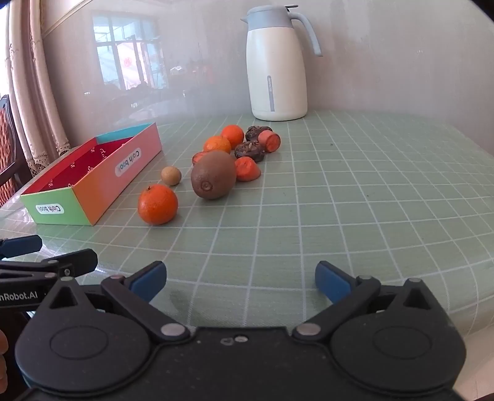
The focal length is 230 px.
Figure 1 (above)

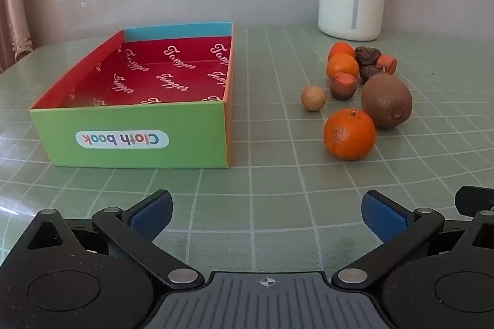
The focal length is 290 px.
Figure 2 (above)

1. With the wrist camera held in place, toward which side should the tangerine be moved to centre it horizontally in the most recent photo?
left
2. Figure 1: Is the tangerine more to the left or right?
left
